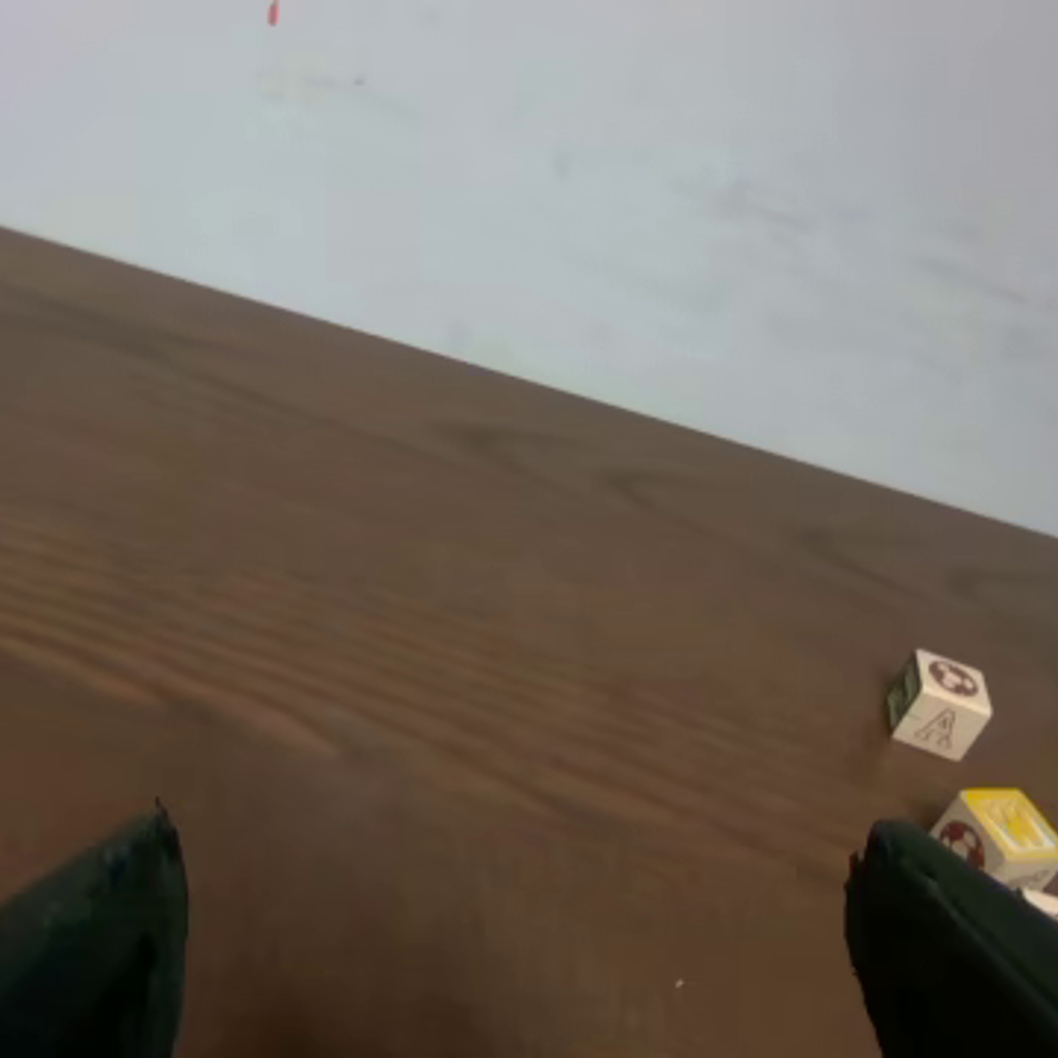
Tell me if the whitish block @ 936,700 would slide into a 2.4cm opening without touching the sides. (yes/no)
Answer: No.
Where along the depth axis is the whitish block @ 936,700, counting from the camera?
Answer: The whitish block @ 936,700 sits about 38.5cm away.
